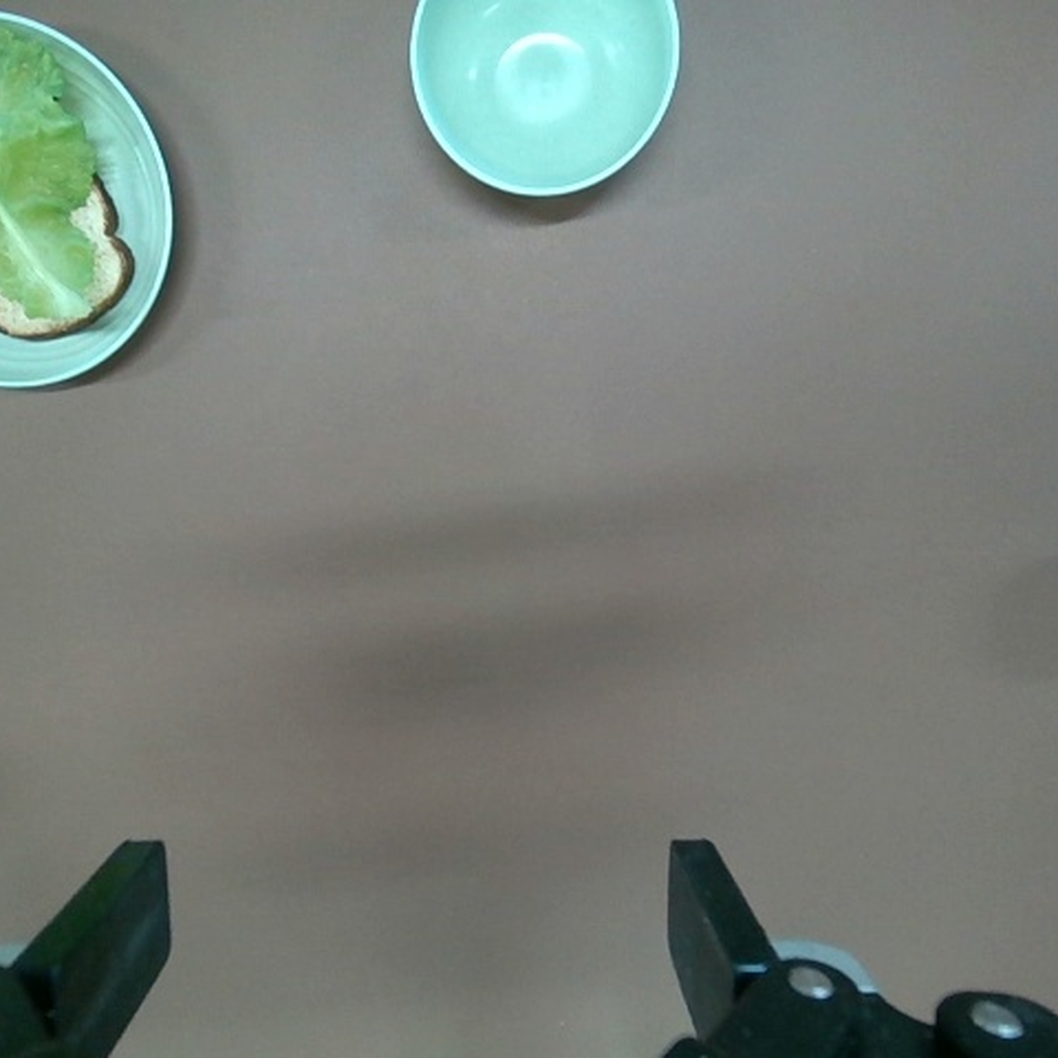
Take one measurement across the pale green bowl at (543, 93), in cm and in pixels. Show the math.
True size ≈ 13.2 cm
Edge pixels: (417, 98), (671, 98)
Size in pixels = 671 − 417 = 254 px
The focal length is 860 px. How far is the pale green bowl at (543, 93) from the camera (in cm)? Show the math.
Depth = focal length × true size / size in pixels = 860 × 13.2 / 254 = 44.7 cm
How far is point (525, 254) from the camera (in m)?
0.499
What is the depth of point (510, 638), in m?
0.552
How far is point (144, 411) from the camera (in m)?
0.523
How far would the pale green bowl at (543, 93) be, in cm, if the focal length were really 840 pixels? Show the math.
Depth = focal length × true size / size in pixels = 840 × 13.2 / 254 = 43.7 cm
